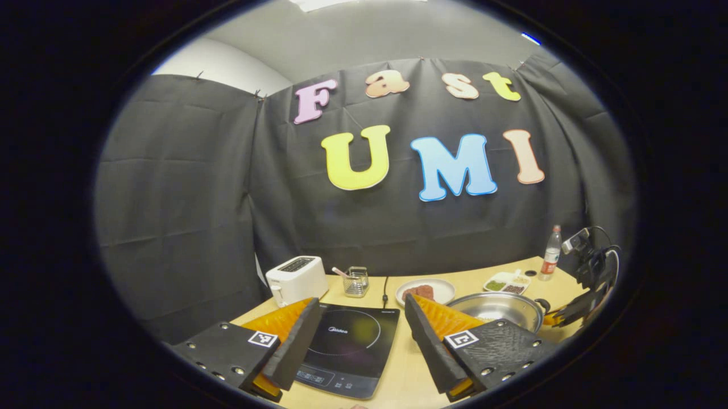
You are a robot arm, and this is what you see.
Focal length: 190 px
Operator: depth check: the cooktop at (353, 341) vs the white toaster at (296, 278), which is farther
Robot: white toaster
Operator: Estimate the camera's range to pixel (422, 148). Answer in millimetres. Roughly is fine. Leave out the unit.
Robot: 747
Operator: Which is closer: pixel (398, 310), pixel (256, 170)?
Robot: pixel (398, 310)
